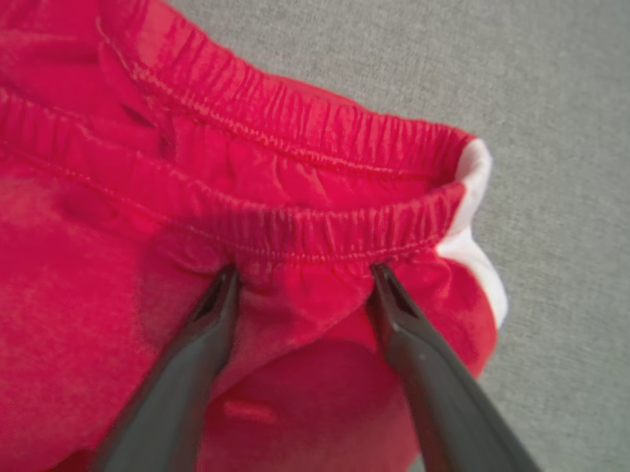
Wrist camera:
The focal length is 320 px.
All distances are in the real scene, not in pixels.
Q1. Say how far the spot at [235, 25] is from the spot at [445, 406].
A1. roughly 131 millimetres

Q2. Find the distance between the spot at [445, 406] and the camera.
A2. roughly 61 millimetres

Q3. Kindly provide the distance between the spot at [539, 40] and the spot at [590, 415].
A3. roughly 169 millimetres

